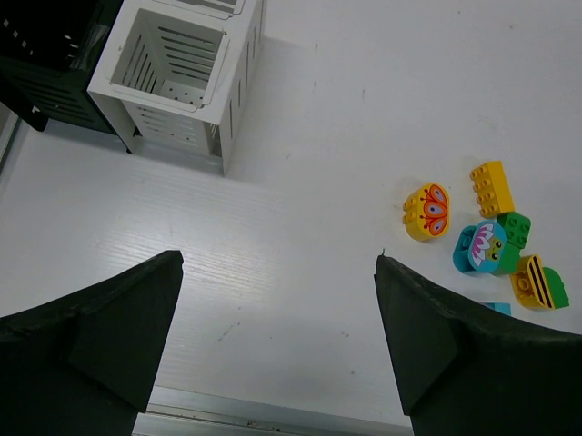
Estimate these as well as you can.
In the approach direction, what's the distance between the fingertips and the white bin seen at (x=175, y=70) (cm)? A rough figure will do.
About 28cm along the axis.
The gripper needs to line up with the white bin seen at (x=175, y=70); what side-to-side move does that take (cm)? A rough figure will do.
My estimate is 12cm to the left.
